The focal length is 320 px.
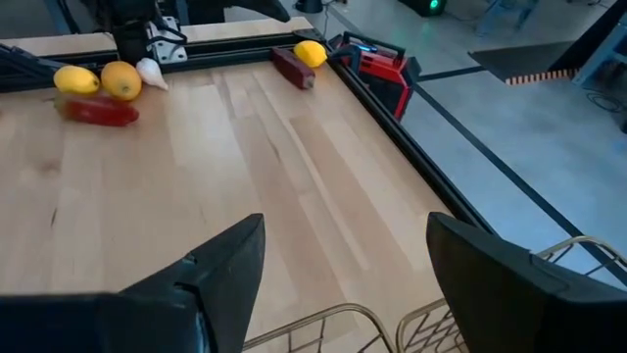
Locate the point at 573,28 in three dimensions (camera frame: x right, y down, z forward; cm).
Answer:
(268.7, -149.5, 323.5)

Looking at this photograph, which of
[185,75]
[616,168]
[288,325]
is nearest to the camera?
[288,325]

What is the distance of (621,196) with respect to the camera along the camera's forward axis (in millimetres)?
1732

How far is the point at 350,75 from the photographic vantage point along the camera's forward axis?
629mm

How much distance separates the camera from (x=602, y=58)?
2.338m

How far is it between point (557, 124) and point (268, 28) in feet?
7.409

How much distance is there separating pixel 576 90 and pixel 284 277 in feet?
10.068

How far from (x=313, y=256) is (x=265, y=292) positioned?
0.232 feet

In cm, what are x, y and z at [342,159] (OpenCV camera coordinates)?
(4.7, -2.4, 49.1)

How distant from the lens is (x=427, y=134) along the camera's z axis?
1917 mm

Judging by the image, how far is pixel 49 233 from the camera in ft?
1.194

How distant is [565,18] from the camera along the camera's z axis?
342.1 cm

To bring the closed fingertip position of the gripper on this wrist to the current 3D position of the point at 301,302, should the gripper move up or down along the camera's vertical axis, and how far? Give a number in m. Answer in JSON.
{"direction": "down", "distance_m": 0.119}

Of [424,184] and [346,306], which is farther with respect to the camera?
[424,184]

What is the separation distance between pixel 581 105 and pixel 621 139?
370mm

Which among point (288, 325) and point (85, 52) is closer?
point (288, 325)

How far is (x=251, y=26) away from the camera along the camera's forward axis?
753 millimetres

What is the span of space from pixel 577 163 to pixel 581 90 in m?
0.975

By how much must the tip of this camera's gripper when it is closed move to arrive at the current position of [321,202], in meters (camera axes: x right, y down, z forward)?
(0.003, 0.019, 0.323)

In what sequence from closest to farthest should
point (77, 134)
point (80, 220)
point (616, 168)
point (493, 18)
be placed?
1. point (80, 220)
2. point (77, 134)
3. point (616, 168)
4. point (493, 18)

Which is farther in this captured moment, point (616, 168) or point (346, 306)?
point (616, 168)

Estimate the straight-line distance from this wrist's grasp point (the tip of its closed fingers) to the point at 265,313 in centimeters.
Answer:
26.1

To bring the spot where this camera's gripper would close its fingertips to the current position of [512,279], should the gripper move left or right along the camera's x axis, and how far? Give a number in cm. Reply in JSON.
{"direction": "right", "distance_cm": 3.1}

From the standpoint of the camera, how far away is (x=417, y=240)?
406 millimetres

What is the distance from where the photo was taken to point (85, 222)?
1.239ft

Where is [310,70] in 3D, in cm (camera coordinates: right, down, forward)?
(-0.3, -19.8, 60.0)

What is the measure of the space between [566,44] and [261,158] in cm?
377.2
